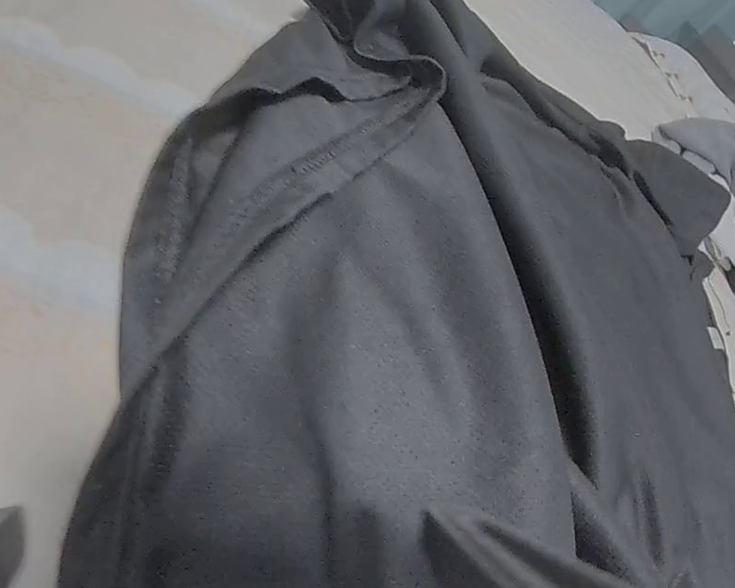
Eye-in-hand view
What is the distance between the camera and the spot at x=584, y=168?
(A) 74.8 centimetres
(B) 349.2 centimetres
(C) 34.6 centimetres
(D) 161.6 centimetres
(C) 34.6 centimetres
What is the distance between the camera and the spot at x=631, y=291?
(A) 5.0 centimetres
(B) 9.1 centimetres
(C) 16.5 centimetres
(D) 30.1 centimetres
(D) 30.1 centimetres
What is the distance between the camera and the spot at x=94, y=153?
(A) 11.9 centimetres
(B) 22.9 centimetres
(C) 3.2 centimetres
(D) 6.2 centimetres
(A) 11.9 centimetres
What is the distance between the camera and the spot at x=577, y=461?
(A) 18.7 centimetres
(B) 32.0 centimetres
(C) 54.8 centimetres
(A) 18.7 centimetres
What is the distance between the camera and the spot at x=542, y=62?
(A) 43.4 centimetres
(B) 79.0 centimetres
(A) 43.4 centimetres
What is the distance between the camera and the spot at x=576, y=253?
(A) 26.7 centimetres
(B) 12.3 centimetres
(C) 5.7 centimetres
(A) 26.7 centimetres
